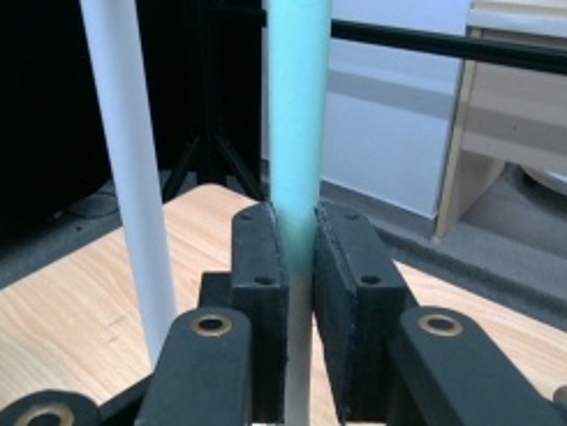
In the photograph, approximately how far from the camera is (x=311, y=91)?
0.089 m

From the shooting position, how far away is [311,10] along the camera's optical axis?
83mm

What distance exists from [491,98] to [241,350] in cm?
147.9

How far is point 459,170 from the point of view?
159.5 cm

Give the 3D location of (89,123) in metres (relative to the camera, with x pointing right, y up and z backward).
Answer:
(-0.658, 0.302, -1.661)

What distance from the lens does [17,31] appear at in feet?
4.461

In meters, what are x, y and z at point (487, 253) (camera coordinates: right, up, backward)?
(0.634, -0.127, -1.614)

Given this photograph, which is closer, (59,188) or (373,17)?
(373,17)

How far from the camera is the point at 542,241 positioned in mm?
1670

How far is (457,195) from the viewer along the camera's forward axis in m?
1.673

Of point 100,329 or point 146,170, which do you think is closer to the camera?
point 146,170

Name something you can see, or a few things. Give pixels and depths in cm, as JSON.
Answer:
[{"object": "pole", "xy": [119, 109], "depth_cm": 18.6}, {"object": "handle", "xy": [297, 75], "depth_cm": 8.7}]

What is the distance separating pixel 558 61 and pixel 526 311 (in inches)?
28.39

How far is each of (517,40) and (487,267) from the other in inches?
25.91

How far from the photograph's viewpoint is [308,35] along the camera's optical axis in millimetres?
85

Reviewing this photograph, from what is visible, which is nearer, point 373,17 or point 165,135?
point 373,17

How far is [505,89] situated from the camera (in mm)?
1359

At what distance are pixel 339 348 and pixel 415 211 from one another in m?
1.650
